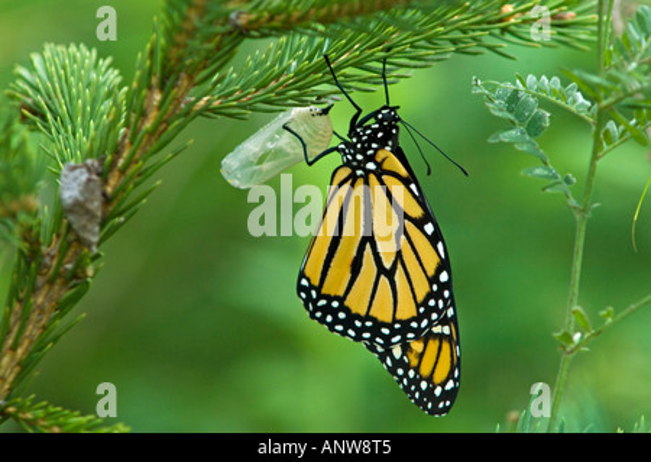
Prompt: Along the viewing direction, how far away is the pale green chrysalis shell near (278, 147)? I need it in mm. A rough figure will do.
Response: Approx. 186 mm.

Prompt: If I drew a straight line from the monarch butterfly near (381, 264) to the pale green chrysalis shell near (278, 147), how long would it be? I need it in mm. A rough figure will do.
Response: Approx. 37 mm.

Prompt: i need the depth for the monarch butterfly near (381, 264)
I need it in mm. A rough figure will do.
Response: Approx. 208 mm.

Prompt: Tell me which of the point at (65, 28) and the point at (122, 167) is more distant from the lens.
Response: The point at (65, 28).

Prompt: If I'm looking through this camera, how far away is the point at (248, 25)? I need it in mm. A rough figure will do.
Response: Approx. 125 mm.

